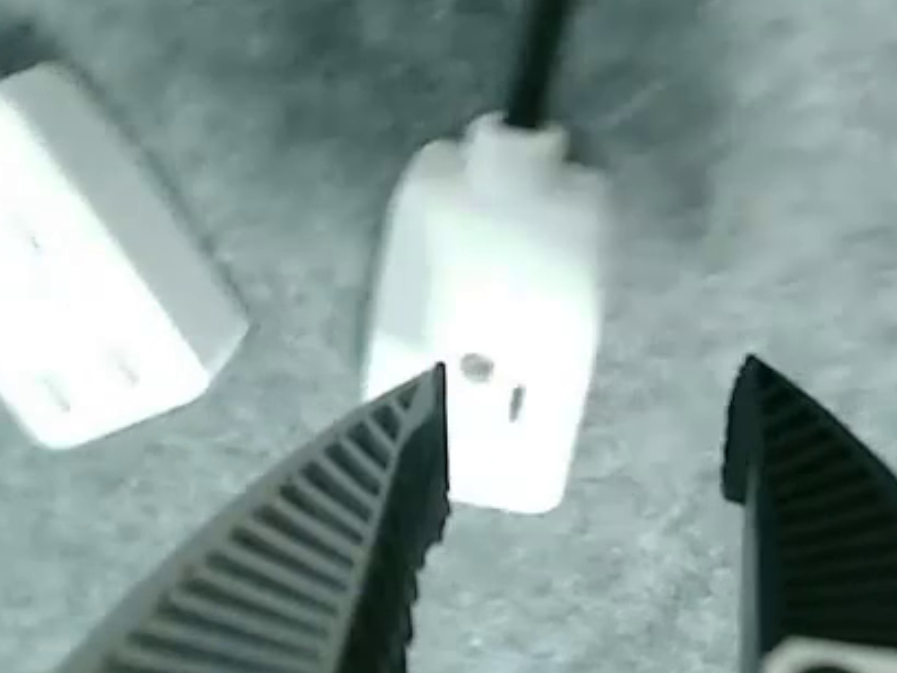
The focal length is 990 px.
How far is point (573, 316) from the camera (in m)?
0.129
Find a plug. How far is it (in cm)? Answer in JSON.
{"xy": [490, 275], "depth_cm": 12.8}
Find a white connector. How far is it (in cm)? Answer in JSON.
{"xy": [14, 207], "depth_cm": 13.3}
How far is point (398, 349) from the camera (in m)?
0.138
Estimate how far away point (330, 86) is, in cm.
14.1
